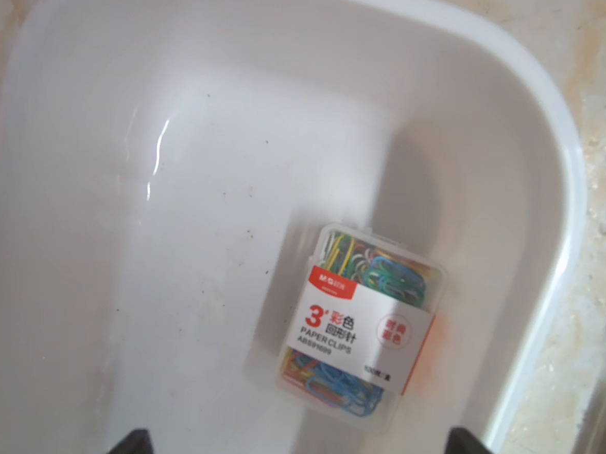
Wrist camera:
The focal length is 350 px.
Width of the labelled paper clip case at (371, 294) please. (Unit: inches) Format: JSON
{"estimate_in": 1.9}
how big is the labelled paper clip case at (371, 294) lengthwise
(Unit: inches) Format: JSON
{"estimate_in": 2.8}
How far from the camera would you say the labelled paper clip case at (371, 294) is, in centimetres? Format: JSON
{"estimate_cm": 13.0}
